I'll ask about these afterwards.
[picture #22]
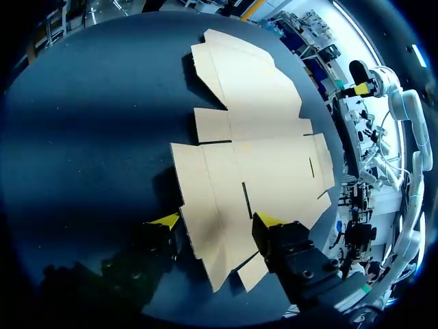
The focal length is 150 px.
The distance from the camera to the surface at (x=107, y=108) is 100mm.
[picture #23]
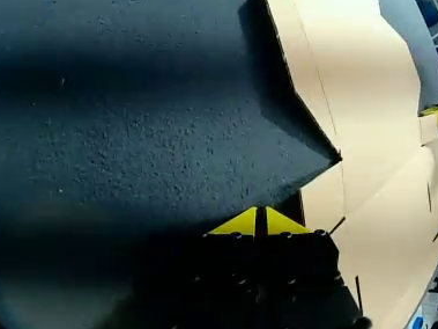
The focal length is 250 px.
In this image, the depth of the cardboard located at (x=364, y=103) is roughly 153mm.
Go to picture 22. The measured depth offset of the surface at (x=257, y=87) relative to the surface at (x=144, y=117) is 93mm.
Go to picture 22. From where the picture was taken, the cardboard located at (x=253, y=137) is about 180mm away.
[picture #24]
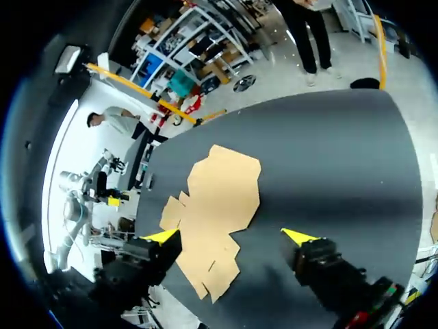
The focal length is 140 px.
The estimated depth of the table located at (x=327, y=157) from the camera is 226mm.
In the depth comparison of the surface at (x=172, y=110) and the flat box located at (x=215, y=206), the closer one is the flat box located at (x=215, y=206).
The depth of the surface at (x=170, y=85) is 2074mm.
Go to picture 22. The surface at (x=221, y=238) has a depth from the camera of 124mm.
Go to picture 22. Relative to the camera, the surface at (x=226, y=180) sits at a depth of 146mm.
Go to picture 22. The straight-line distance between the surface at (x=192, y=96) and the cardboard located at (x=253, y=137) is 92mm.
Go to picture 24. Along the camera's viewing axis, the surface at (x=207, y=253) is 334mm out.
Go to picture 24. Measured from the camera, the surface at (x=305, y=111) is 281mm away.
